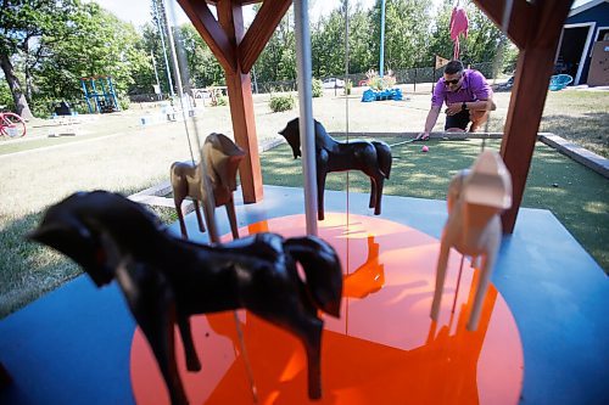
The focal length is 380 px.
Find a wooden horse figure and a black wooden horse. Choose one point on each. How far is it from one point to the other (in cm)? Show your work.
Wooden horse figure: at (474, 224), depth ≈ 50.3 cm
Black wooden horse: at (344, 161), depth ≈ 105.6 cm
Difference across the image ≈ 18.3 cm
Depth difference = 105.6 − 50.3 = 55.3 cm
Total distance = √(difference across the image² + depth difference²) = √(18.3² + 55.3²) = 58.2 cm
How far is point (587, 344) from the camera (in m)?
0.788
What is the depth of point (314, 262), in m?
0.559
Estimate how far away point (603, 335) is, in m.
0.811
